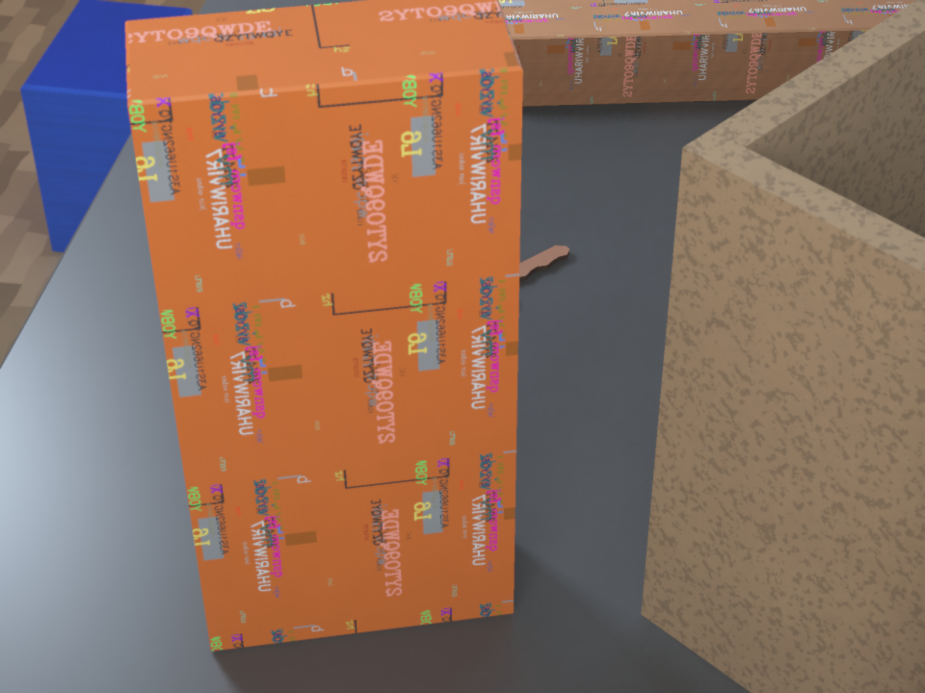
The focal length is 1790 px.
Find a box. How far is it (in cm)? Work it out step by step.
Location: (338, 305)
Endpoints: (162, 336), (518, 306)
Apparent size = sqrt((518 - 162)**2 + (336 - 306)**2) = 357 px
Real size ~ 9.1 cm
Depth = focal length * real size / apparent size = 1790 * 9.1 / 357 = 45.6 cm
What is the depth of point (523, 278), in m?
0.661
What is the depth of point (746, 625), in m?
0.504
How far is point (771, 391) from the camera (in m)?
0.449
